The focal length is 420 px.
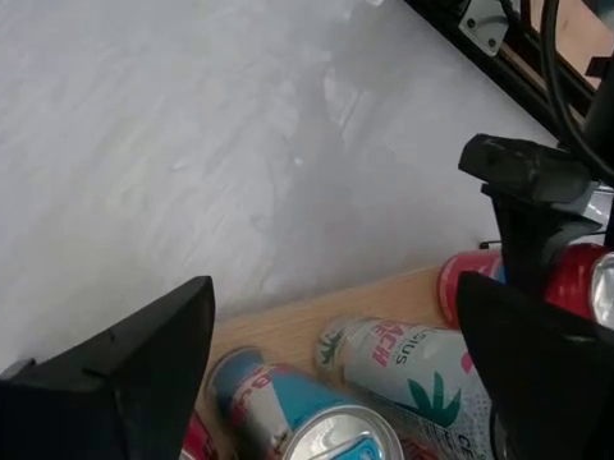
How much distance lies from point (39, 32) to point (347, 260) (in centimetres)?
28.3

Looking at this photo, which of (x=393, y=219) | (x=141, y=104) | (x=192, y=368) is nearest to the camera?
(x=192, y=368)

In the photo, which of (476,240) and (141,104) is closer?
(141,104)

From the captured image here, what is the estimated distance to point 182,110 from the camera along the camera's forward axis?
31.3 cm

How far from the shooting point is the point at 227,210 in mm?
318

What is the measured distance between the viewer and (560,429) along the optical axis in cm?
7.5

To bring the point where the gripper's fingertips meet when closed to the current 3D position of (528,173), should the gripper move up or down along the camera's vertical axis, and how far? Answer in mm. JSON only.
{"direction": "up", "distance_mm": 44}

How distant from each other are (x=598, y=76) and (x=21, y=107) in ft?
1.179

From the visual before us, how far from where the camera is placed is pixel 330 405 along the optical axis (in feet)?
0.502

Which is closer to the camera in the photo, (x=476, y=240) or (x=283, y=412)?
(x=283, y=412)

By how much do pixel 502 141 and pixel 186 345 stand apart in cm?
18.8

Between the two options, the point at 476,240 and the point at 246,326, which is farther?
the point at 476,240

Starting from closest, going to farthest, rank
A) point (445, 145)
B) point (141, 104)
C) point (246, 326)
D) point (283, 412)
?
point (283, 412), point (246, 326), point (141, 104), point (445, 145)

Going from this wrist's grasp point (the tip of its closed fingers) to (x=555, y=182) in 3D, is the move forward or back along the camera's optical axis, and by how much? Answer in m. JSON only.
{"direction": "forward", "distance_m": 0.084}

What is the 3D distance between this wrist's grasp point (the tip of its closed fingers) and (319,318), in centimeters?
18.8

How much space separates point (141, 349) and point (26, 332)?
0.837 feet

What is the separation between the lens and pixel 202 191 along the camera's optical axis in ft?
1.025

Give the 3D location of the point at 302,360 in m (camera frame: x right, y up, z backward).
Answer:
(-0.003, -0.090, -0.284)

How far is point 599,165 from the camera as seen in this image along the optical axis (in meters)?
0.197

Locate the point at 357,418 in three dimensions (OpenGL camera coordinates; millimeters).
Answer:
(19, -69, -153)

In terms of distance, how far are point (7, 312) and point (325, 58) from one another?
31.2 cm

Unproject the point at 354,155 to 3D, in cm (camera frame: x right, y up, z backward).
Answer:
(4.2, 6.6, -36.8)

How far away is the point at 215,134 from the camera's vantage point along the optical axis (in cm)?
32.1

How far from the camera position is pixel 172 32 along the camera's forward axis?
316 mm

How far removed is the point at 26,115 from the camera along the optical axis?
271 mm

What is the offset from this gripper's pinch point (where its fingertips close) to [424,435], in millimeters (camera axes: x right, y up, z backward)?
(42, -68, -67)

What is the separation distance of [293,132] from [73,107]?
0.540ft
